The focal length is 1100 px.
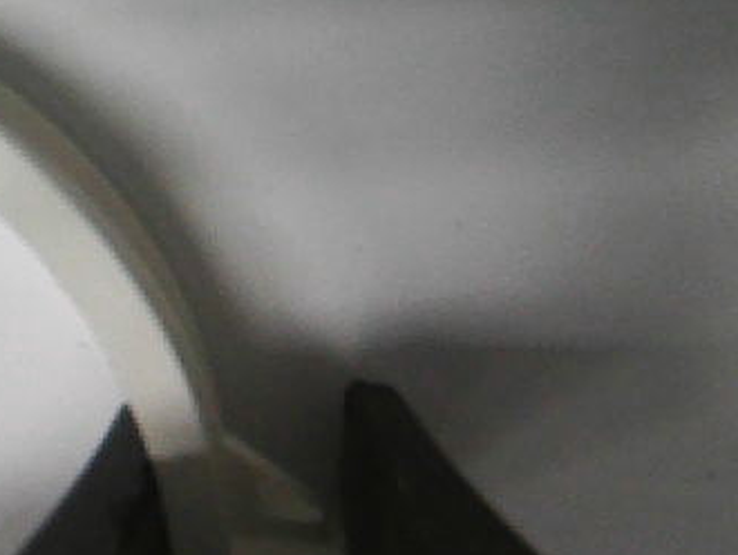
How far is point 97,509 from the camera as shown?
89 millimetres

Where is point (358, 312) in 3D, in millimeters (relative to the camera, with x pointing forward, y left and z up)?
(126, 1, -4)

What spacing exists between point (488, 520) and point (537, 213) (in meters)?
0.04

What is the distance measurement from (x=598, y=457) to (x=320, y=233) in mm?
41

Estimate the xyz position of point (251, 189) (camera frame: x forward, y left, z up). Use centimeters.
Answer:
(12.1, 1.3, 1.0)

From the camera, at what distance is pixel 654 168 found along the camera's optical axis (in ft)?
0.41

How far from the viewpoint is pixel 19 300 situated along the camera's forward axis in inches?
4.74

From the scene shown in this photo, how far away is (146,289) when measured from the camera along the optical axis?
10.6cm

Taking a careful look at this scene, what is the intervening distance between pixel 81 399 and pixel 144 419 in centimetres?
2.2

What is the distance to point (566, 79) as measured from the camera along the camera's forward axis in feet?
0.40

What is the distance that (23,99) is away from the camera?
115mm

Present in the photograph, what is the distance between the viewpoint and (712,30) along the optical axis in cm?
12.3

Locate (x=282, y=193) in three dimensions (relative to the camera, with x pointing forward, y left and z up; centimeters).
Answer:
(12.2, 1.0, 0.9)

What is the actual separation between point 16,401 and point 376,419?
43 millimetres

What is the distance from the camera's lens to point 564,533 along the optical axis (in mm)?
135

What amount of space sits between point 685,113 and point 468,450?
0.04 meters

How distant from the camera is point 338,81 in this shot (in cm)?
12.0

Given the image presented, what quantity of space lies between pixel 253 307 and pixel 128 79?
0.03m
